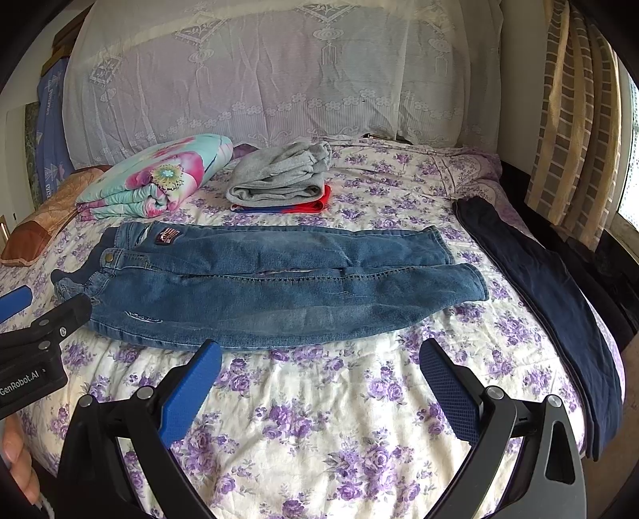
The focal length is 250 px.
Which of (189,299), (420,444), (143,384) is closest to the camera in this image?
(420,444)

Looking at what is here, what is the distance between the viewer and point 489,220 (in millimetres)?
556

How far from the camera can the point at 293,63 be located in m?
0.591

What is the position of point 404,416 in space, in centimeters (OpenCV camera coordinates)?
(8.2, 14.2, 20.2)

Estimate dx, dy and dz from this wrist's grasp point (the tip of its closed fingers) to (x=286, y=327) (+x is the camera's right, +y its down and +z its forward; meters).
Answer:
(-0.040, 0.027, 0.143)

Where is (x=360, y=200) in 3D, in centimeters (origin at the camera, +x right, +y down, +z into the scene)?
(10.2, -18.3, 60.7)

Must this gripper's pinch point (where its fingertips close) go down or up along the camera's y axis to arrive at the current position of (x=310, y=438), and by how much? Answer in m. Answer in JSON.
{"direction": "down", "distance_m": 0.110}

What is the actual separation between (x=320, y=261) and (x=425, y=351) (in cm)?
27.3

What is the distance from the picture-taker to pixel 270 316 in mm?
282

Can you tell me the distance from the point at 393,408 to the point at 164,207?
60.4 cm

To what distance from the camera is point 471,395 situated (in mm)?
64

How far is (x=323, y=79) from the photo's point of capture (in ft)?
2.028

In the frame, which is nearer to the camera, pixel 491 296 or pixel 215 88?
pixel 491 296

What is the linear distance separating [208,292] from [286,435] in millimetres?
220

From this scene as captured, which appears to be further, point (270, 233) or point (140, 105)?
point (140, 105)

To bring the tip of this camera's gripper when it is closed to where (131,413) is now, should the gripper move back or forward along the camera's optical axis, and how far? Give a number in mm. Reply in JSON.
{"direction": "back", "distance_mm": 79}

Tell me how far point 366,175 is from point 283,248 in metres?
0.435

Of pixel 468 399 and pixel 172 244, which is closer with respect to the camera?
pixel 468 399

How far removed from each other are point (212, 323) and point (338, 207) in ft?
1.286

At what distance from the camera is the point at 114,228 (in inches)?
14.05

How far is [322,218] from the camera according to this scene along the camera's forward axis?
502 mm

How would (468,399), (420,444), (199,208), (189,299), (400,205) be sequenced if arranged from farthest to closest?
(400,205)
(199,208)
(189,299)
(420,444)
(468,399)

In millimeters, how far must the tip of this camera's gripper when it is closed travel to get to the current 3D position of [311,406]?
120

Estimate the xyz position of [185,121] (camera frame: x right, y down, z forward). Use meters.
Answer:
(-0.506, -0.561, 0.689)

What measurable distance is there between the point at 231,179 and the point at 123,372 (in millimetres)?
422

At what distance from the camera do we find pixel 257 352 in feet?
0.843

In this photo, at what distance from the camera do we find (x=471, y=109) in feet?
2.087
